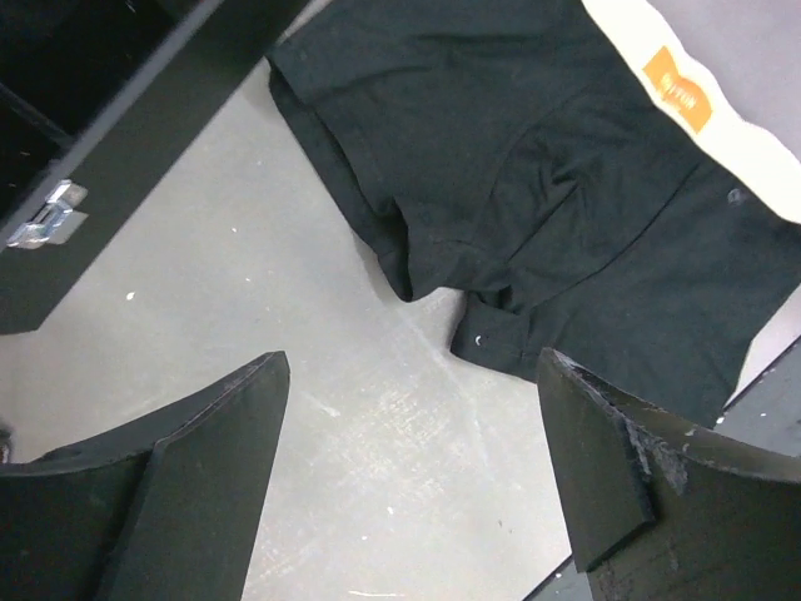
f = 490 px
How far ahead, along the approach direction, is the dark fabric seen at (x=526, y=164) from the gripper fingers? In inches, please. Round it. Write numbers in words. Seven inches
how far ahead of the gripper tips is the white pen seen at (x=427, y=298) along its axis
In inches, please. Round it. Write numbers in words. Not in this picture
